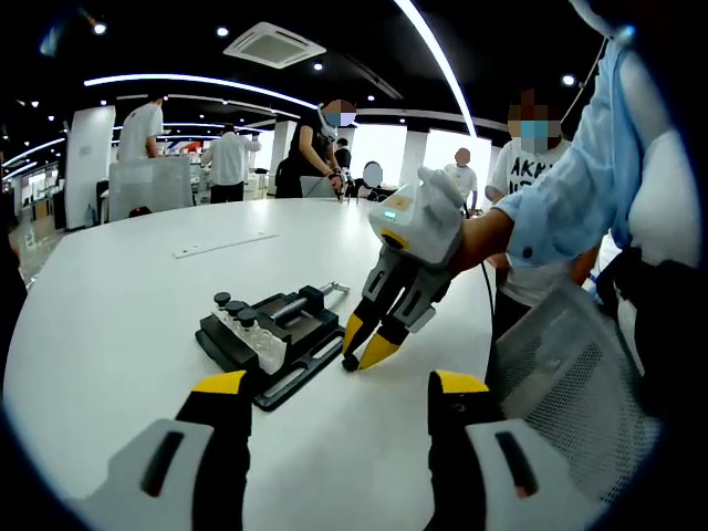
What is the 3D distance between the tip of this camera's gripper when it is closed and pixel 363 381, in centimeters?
12.8

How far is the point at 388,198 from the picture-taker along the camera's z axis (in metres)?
0.195

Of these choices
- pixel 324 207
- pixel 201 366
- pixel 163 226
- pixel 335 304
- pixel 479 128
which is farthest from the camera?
pixel 479 128

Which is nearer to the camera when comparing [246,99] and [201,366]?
[201,366]

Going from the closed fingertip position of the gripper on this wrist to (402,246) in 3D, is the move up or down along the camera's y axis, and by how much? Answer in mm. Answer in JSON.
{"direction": "up", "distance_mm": 78}

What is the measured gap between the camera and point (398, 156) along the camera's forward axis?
16.982 feet

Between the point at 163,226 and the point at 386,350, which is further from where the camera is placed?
the point at 163,226

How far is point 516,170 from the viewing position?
57.6cm

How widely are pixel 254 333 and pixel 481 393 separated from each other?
18.7 centimetres

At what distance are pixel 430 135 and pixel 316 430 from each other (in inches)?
233.43

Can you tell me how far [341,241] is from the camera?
677 millimetres

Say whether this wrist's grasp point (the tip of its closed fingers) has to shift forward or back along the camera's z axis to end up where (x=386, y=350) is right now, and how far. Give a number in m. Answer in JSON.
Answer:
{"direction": "forward", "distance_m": 0.102}

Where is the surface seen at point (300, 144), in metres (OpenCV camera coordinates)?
(-0.316, -0.848, 1.412)

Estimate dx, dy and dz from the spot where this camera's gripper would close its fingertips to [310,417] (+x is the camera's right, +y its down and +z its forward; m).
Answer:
(-0.036, 0.076, 0.061)

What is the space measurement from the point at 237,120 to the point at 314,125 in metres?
6.106

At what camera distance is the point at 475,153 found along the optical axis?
416.9cm

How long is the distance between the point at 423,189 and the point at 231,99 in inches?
233.59

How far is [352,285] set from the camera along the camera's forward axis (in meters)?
0.426

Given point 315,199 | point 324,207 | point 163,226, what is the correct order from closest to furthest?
point 163,226 → point 324,207 → point 315,199

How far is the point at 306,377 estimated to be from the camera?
216 millimetres

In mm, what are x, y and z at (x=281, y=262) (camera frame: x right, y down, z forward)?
(-135, -12, 472)

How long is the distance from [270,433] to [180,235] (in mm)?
612

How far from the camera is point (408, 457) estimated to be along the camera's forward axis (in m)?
0.145

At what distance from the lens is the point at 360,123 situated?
5449 millimetres

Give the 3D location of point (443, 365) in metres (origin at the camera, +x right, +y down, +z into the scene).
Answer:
(0.122, 0.122, 0.258)

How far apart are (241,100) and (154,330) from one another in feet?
19.561

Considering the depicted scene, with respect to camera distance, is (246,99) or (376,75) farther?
(246,99)
